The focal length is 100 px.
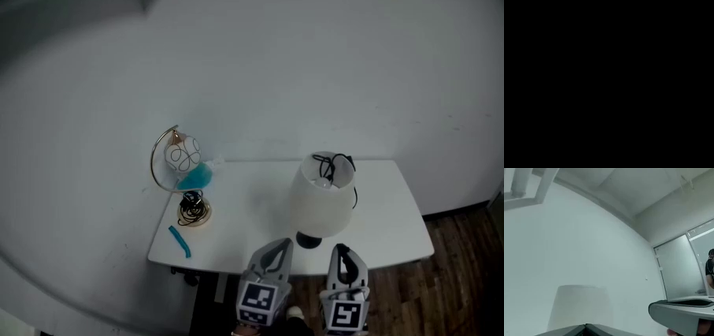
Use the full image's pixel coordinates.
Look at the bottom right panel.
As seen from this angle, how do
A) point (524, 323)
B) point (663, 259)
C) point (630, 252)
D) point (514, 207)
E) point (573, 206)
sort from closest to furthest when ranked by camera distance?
point (524, 323), point (514, 207), point (573, 206), point (630, 252), point (663, 259)

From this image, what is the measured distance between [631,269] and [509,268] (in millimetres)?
1316

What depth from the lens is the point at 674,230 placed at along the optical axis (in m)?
2.08

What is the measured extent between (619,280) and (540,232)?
900mm

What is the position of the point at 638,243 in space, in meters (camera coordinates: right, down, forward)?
(0.571, -0.177, 2.034)

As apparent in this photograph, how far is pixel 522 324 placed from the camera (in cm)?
34.9

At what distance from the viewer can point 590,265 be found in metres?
0.90

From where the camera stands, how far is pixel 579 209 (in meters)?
1.18

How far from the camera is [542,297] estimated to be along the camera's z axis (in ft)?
1.65

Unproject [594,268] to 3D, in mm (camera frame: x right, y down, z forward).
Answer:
(-132, 142, 930)

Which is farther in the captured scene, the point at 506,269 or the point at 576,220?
the point at 576,220

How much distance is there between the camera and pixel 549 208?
2.843ft

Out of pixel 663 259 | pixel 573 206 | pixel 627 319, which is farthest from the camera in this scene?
pixel 663 259

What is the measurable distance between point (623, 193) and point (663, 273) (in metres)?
1.92

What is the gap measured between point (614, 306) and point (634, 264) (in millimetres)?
782

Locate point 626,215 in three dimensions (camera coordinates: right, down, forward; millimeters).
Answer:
(434, -869, 2575)

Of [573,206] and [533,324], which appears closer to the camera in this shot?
[533,324]

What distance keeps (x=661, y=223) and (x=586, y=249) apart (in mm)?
1986

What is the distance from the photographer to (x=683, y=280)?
76.19 inches

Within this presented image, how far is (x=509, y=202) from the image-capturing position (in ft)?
1.95

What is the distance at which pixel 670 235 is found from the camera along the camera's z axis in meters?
2.14

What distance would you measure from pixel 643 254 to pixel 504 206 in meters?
2.02

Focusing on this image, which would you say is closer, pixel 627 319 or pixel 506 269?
pixel 506 269
